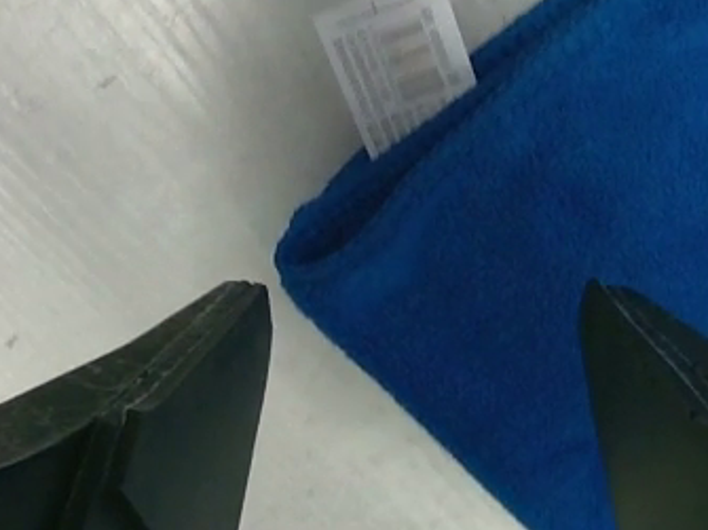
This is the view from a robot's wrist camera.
In the real scene, the white label @ (x=392, y=58) and the spot at pixel (x=3, y=315) are separated by 4.2 inches, point to point.
The spot at pixel (x=461, y=102) and the spot at pixel (x=406, y=402) differ in depth, and the closer of them is the spot at pixel (x=461, y=102).
Along the camera's viewing axis, the spot at pixel (x=3, y=315) is 7.7 inches out.
Looking through the camera, the white label @ (x=392, y=58) is about 6.4 inches away.
In this image, the depth of the spot at pixel (x=451, y=26) is roughly 6.3 inches.
Straight-line distance, the spot at pixel (x=451, y=26) to the spot at pixel (x=461, y=102): 0.6 inches.
The spot at pixel (x=658, y=322) has a depth from the camera of 4.5 inches.
The distance between the lens and the spot at pixel (x=212, y=121) is 6.8 inches.
